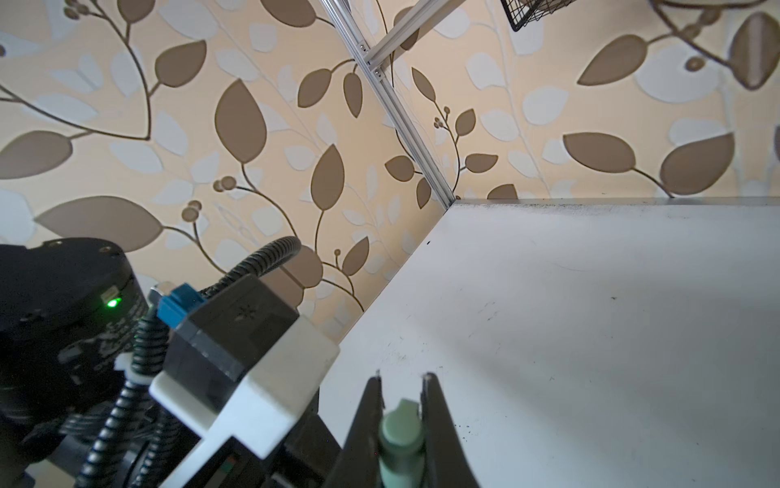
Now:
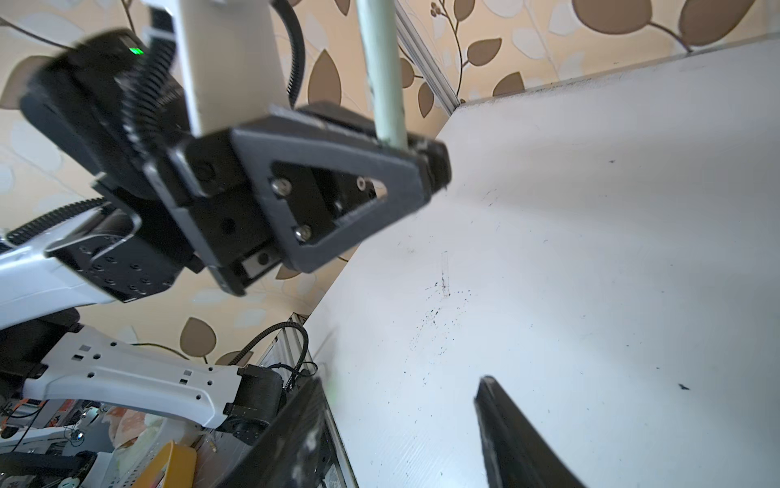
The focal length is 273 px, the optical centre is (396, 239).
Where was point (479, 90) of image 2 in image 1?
[474, 191]
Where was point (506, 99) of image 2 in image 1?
[501, 207]
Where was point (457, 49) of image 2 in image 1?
[456, 156]
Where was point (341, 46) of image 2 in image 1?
[349, 142]
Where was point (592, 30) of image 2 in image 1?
[581, 164]
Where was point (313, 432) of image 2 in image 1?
on the gripper
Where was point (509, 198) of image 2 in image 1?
[509, 316]
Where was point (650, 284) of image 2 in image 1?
[675, 464]
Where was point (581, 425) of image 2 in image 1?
out of view
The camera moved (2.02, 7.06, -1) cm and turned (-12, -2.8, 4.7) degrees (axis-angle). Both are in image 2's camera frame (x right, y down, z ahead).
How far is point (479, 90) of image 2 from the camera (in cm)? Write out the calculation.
Same point in image 1: (474, 191)
Lens distortion: small, but non-square pixels can throw off triangulation
Depth by eye ≈ 73.3 cm
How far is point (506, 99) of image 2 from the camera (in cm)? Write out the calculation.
Same point in image 1: (501, 207)
Lens distortion: small, but non-square pixels can throw off triangulation
Depth by eye ≈ 62.4 cm
